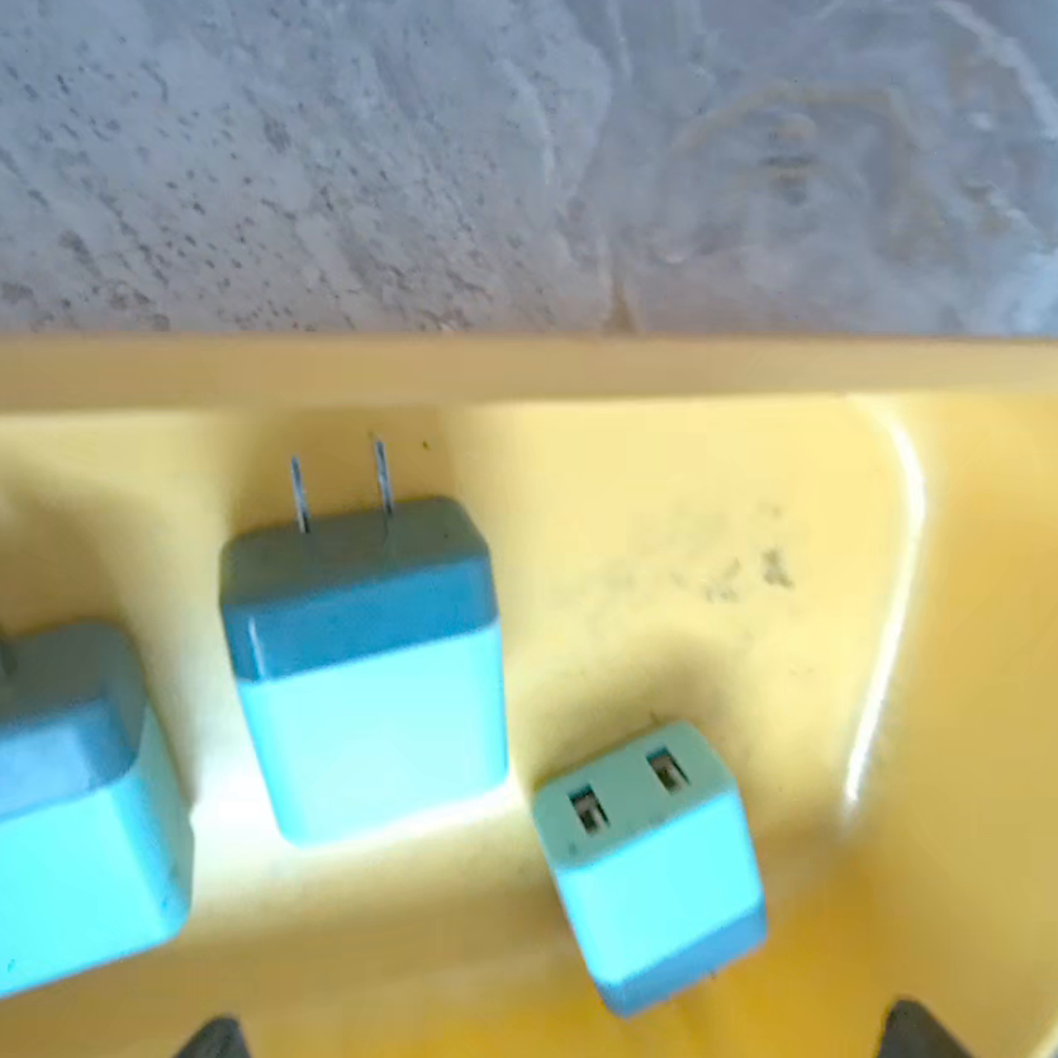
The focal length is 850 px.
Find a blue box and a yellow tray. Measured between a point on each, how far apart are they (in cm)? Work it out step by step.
Blue box: at (640, 825), depth: about 16.7 cm
Yellow tray: at (910, 561), depth: about 19.1 cm
Gap across the image: about 7.9 cm
Depth gap = 19.1 - 16.7 = 2.4 cm
Distance = sqrt(gap across the image^2 + depth gap^2) = sqrt(7.9^2 + 2.4^2) = 8.3 cm
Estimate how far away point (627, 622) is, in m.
0.174
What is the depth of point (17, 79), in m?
0.110
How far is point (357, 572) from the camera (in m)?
0.130
